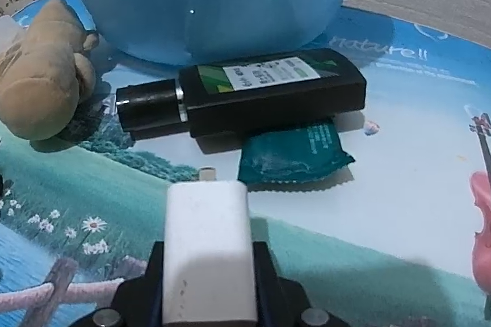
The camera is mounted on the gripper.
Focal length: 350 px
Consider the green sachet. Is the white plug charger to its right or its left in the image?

left

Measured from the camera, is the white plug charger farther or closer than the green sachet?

closer

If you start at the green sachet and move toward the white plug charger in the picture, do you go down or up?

down

